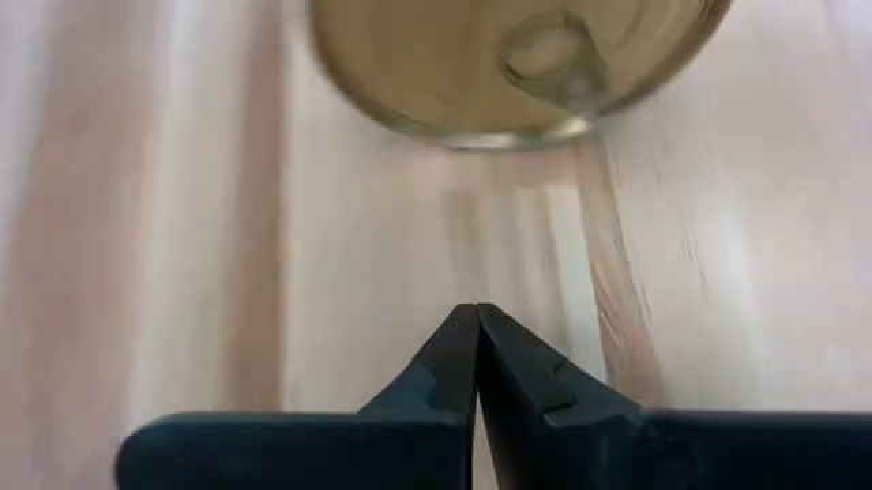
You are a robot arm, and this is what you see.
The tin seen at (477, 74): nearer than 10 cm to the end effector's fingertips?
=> yes
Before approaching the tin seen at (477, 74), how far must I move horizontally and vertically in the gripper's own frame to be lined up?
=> right 0.2 cm; up 6.0 cm
